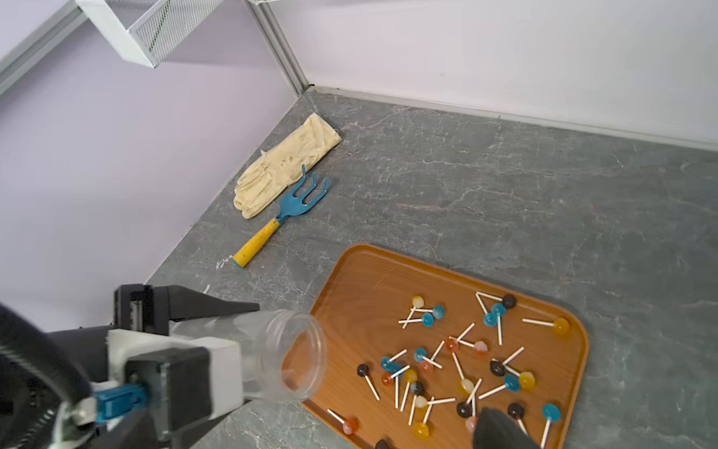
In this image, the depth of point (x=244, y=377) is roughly 7 in.
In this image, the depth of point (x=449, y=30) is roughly 22 in.
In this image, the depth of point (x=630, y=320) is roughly 16 in.
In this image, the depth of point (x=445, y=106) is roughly 26 in.
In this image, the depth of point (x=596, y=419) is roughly 14 in.
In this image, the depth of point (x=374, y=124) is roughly 28 in.
